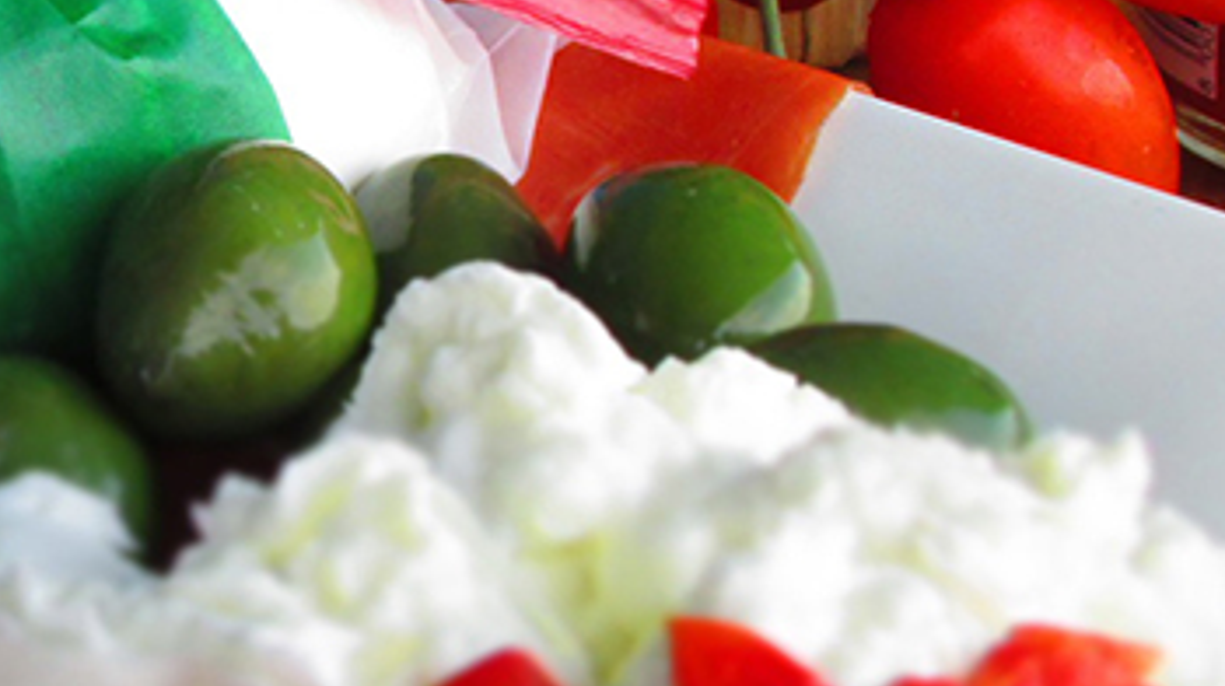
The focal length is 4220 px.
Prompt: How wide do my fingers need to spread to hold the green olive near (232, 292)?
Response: My estimate is 2.1 centimetres.

